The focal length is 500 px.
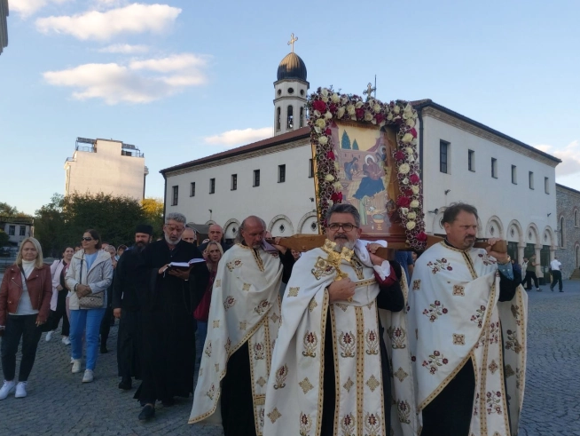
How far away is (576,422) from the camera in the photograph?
499cm

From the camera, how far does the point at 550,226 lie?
36.6 m

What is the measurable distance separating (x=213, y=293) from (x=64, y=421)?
2.10 meters

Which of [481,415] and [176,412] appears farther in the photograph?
[176,412]

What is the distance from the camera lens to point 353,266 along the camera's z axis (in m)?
3.40

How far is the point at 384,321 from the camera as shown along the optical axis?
3.66 meters

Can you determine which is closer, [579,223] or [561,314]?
[561,314]

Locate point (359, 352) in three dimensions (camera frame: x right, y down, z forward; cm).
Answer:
(45, 87, 324)

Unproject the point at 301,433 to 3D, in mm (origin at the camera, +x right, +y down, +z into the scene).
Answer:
(78, 1409, 3245)

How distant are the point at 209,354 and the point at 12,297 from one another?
9.92ft

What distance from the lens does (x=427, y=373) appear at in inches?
133

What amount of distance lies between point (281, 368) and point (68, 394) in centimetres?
391

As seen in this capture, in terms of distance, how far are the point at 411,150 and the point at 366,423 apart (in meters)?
2.59

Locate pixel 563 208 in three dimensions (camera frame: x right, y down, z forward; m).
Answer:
(22.61, -0.81, 41.25)

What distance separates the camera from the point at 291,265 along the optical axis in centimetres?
440

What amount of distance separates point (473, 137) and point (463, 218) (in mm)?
28058

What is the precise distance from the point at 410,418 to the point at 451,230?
53.3 inches

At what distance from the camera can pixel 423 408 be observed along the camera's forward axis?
336 centimetres

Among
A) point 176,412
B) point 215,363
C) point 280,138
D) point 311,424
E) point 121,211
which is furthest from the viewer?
point 121,211

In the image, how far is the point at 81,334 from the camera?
7.34 m

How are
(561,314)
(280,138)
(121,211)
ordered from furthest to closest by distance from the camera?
(121,211) → (280,138) → (561,314)

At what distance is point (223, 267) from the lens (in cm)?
463

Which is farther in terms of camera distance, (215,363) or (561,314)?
(561,314)
